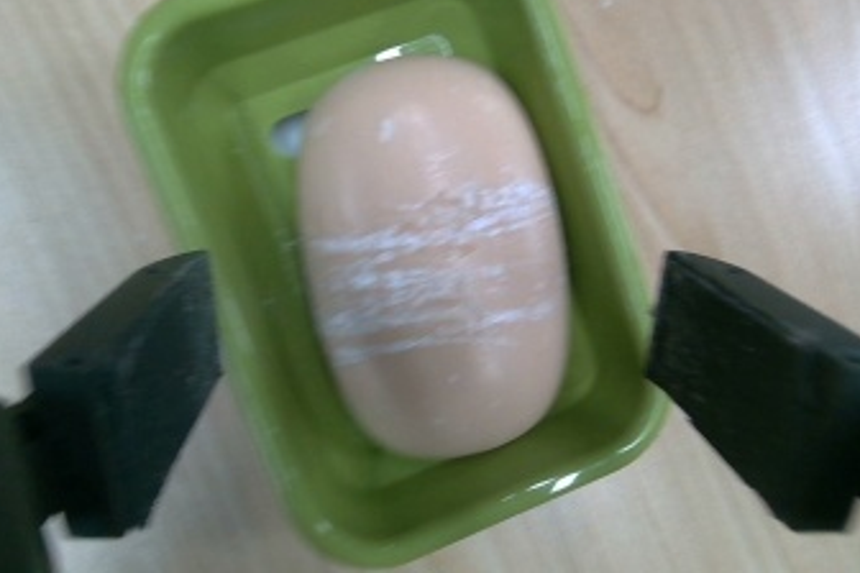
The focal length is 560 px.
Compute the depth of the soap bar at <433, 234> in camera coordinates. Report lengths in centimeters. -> 11.9 centimeters
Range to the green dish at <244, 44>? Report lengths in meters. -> 0.129 meters
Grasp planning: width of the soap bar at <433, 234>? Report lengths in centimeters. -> 5.7 centimeters
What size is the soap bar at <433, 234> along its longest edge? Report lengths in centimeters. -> 9.2 centimeters
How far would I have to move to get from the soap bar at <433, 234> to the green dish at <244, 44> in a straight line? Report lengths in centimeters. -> 6.3 centimeters
